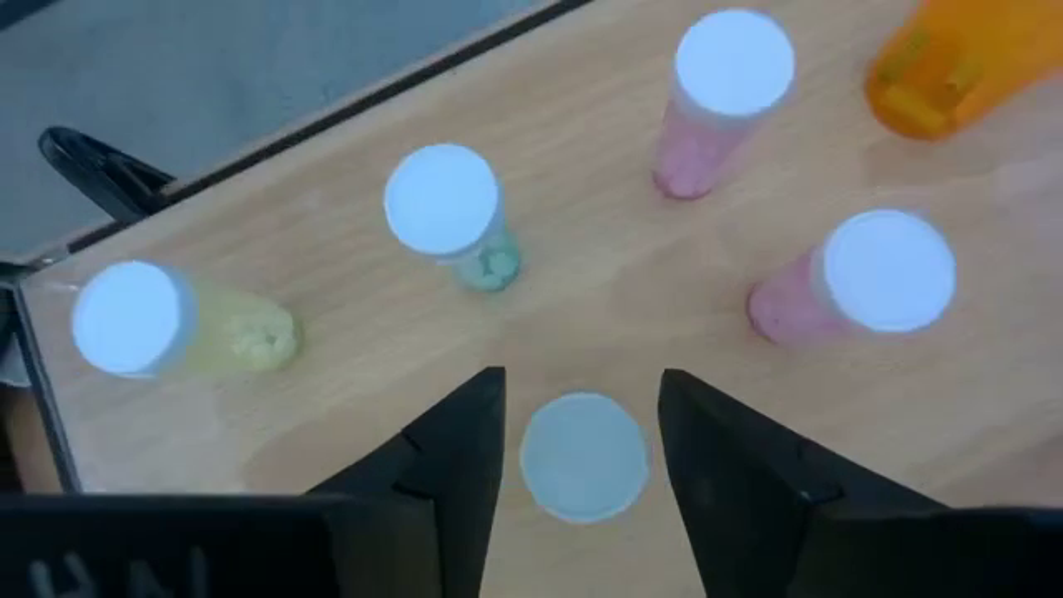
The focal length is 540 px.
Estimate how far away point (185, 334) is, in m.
0.127
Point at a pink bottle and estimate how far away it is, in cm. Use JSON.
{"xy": [733, 77], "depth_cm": 12.1}
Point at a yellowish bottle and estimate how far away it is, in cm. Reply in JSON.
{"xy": [163, 324], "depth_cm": 12.5}
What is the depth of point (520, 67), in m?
0.192
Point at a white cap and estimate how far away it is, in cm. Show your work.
Position in the image: (135, 308)
Opposite edges: (76, 300), (191, 338)
Size in pixels = sqrt((191 - 76)**2 + (338 - 300)**2) = 121 px
Physical size ~ 2.9 cm
Depth = focal length * physical size / size in pixels = 540 * 2.9 / 121 = 12.9 cm
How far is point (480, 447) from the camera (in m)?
0.081
